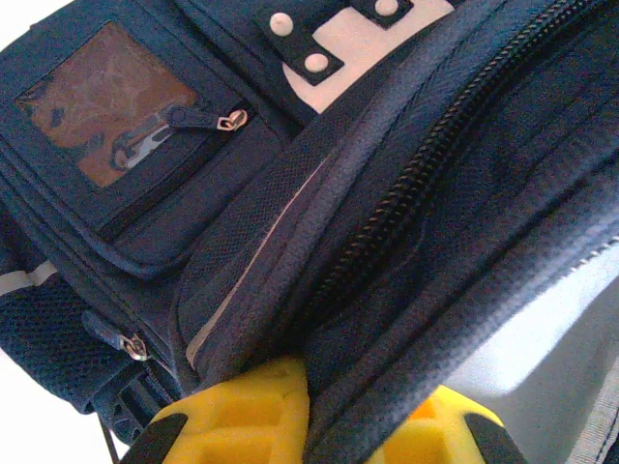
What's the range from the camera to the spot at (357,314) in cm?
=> 8.1 centimeters
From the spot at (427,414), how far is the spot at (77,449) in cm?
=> 23.4 centimeters
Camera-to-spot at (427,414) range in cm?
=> 6.4 centimeters
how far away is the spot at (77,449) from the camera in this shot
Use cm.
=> 21.7 centimeters
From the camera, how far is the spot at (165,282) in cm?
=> 18.8 centimeters
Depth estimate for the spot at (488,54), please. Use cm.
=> 8.3 centimeters
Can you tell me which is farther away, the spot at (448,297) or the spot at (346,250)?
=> the spot at (346,250)
